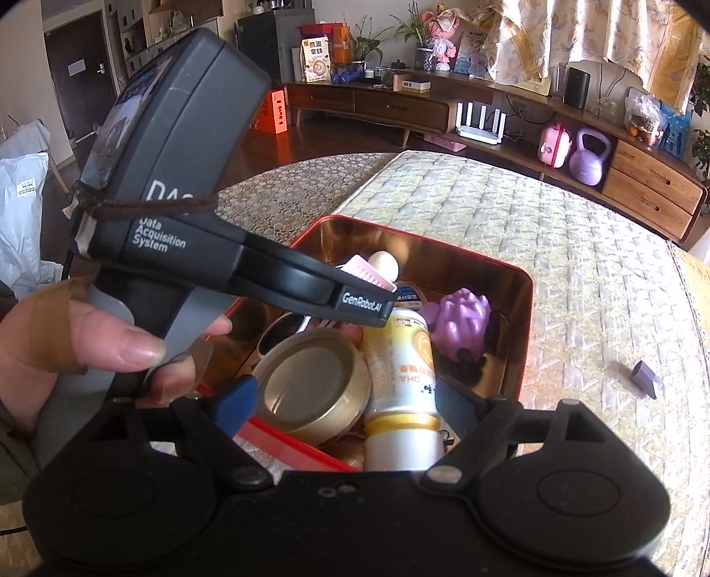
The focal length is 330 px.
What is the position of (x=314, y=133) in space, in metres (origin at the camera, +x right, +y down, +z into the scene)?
(-0.219, -1.094, 1.927)

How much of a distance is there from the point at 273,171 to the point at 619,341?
532mm

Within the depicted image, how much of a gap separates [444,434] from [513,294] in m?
0.129

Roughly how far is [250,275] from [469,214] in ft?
1.164

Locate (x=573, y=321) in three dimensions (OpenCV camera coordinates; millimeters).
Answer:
(220, 17, 268)

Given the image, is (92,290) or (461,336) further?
(461,336)

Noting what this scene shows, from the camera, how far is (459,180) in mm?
438

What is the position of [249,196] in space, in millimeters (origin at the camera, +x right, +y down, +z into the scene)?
(-143, -153, 445)

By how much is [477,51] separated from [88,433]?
2011 millimetres

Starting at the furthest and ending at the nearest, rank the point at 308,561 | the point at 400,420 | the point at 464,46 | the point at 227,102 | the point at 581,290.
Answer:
the point at 464,46, the point at 581,290, the point at 400,420, the point at 227,102, the point at 308,561

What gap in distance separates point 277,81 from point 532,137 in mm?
1666

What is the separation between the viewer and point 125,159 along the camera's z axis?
0.217 ft

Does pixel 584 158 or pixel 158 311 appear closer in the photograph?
pixel 158 311

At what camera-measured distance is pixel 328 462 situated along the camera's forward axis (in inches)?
5.60

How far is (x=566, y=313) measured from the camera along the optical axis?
0.275m

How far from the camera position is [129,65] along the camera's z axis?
110.44 inches

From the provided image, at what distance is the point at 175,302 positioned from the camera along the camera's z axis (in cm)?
12.4

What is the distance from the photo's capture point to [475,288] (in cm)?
25.8

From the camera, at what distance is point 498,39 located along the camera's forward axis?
1.103 metres

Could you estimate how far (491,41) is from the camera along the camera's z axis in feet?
3.779

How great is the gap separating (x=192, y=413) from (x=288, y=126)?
2.398 metres

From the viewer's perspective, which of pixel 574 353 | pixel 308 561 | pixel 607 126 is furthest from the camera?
pixel 607 126

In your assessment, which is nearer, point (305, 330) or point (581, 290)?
point (305, 330)
